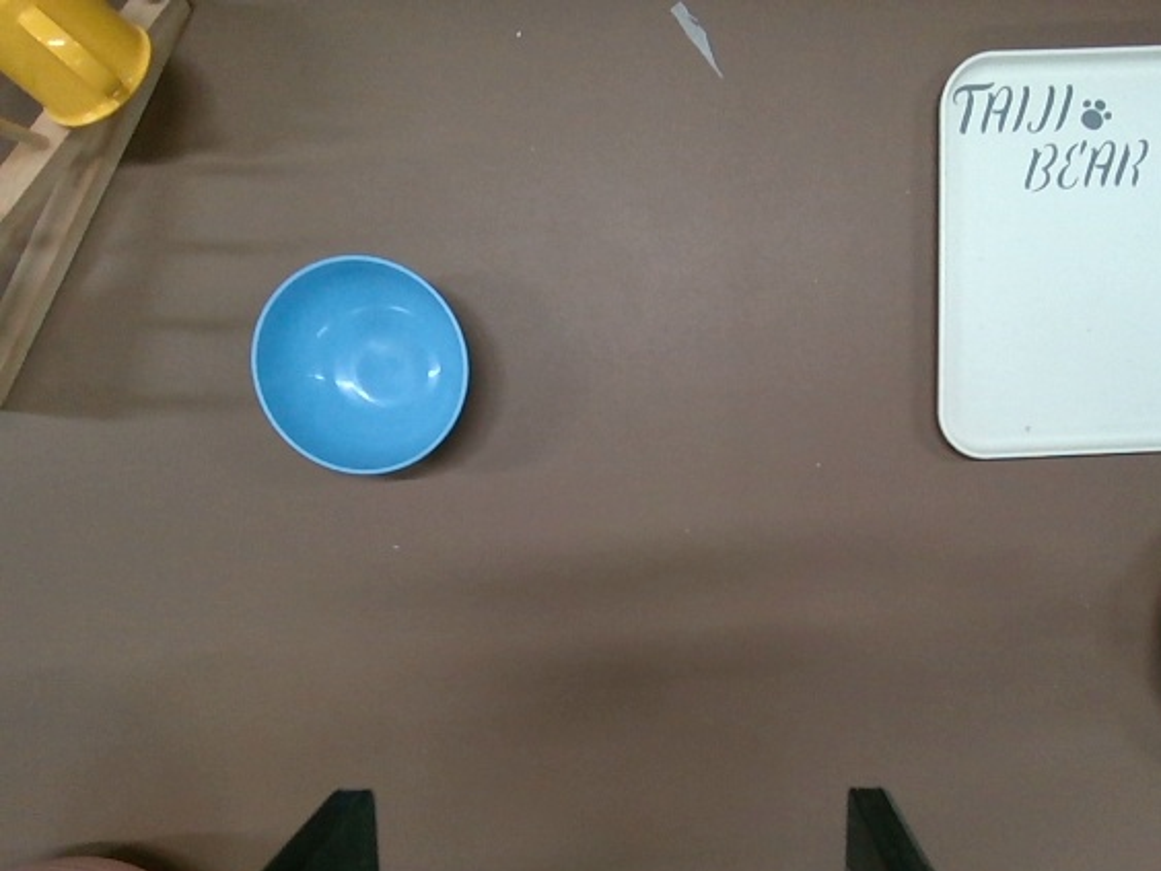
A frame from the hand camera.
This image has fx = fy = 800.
In reality, the blue bowl near (359, 349) is 13.1 cm wide.
Measured point to point, the blue bowl near (359, 349) and the white plate near (1127, 217) are 52.4 cm apart.
In this image, the depth of the white plate near (1127, 217) is roughly 53.6 cm.
